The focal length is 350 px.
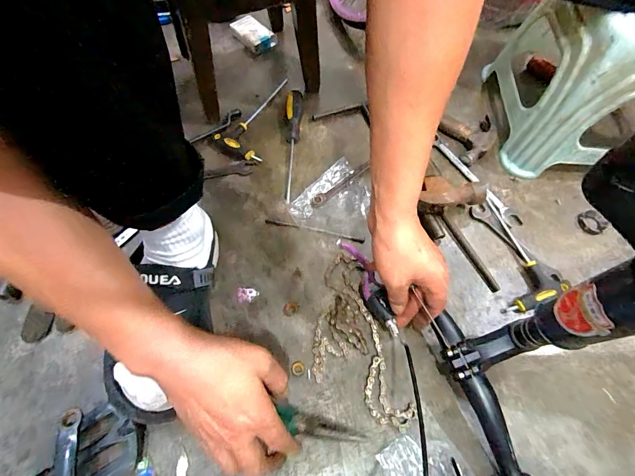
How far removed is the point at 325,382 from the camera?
435mm

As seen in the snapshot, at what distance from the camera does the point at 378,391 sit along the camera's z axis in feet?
1.403

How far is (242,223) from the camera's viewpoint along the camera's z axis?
21.08 inches

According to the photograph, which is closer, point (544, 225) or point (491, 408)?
point (491, 408)

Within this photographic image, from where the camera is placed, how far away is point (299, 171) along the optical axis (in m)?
0.577

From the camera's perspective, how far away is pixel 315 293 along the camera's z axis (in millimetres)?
490

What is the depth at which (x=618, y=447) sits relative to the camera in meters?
0.410

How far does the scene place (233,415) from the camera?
290mm

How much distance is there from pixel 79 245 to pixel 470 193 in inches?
19.22

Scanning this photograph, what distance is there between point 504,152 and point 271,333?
19.34 inches

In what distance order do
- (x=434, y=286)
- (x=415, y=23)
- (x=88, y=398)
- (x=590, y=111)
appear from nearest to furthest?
(x=415, y=23), (x=434, y=286), (x=88, y=398), (x=590, y=111)

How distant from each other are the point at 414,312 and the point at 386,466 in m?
0.175

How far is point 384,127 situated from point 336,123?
0.333 meters

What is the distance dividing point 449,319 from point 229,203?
359mm

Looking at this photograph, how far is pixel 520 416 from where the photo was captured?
429 mm

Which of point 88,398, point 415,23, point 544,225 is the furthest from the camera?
point 544,225

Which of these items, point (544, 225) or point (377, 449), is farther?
point (544, 225)

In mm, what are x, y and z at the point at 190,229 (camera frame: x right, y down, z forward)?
(-143, -10, 388)

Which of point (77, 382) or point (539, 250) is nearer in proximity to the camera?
point (77, 382)

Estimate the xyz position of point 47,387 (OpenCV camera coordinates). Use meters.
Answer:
(-0.326, 0.181, 0.417)

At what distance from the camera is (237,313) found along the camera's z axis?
1.545 feet

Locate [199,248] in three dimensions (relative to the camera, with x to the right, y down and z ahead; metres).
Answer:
(-0.144, 0.013, 0.419)

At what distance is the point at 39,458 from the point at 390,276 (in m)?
0.430
